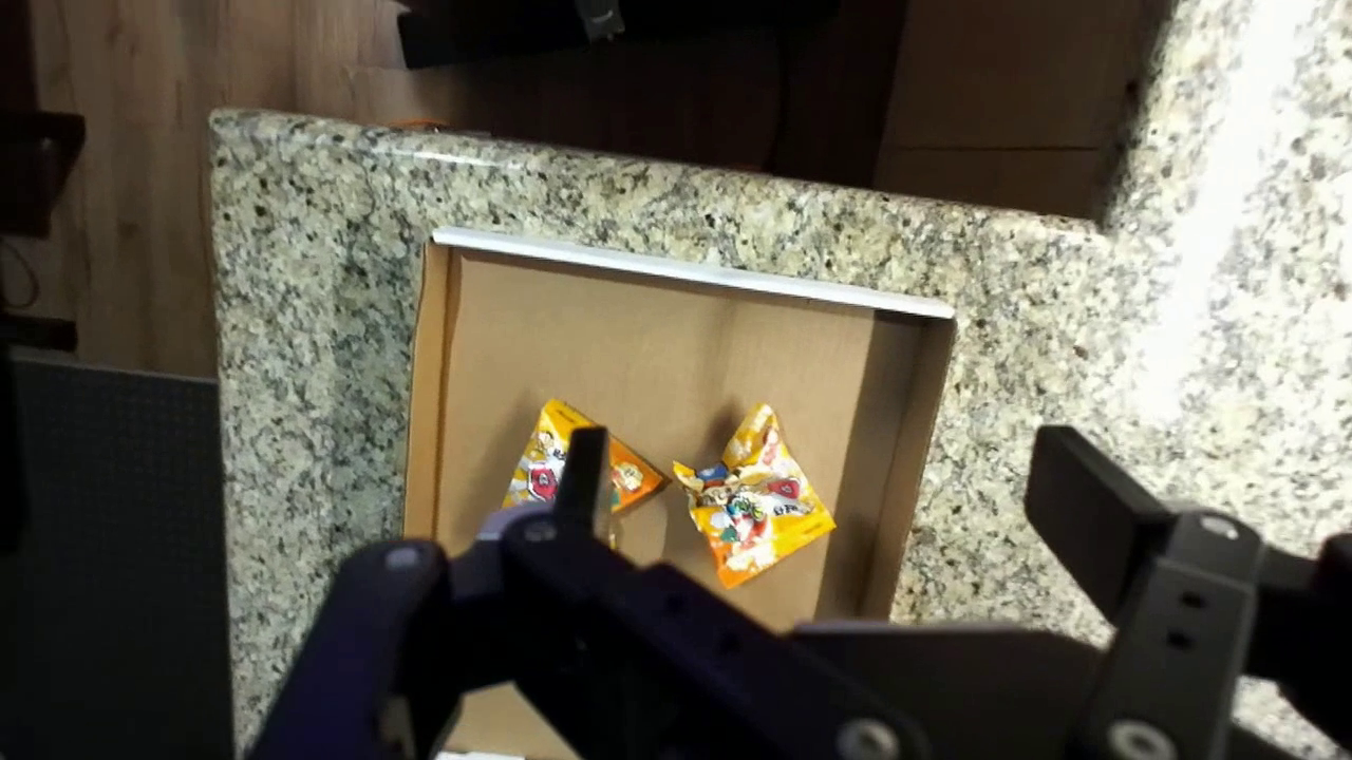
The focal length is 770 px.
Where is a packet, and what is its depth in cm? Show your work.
Position in the image: (757, 510)
Edges: (696, 523), (798, 467)
Size in the image = sqrt((798 - 696)^2 + (523 - 467)^2) = 116 px
Physical size ≈ 7.9 cm
Distance = focal length * physical size / size in the image = 770 * 7.9 / 116 = 52.4 cm
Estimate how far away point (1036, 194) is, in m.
0.62
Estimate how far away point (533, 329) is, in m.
0.51
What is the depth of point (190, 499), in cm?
148.6
